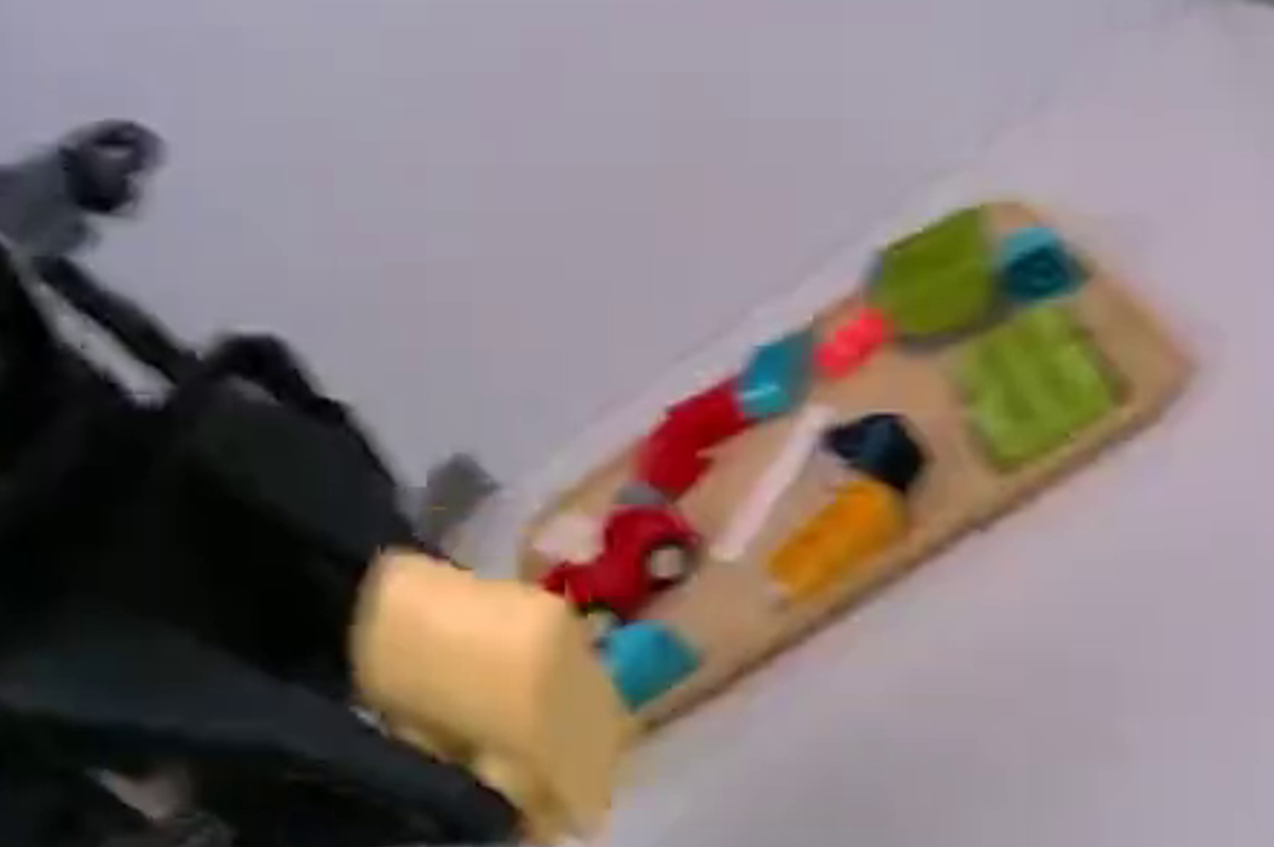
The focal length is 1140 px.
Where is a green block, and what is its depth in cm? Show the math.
Position in the image: (932, 283)
Edge pixels: (882, 310), (991, 255)
Apparent size = sqrt((991 - 882)^2 + (310 - 255)^2) = 122 px
True size ≈ 6.2 cm
Distance = focal length * true size / apparent size = 1140 * 6.2 / 122 = 57.9 cm
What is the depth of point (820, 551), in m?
0.50
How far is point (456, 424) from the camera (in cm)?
84.4
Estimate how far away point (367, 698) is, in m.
0.17
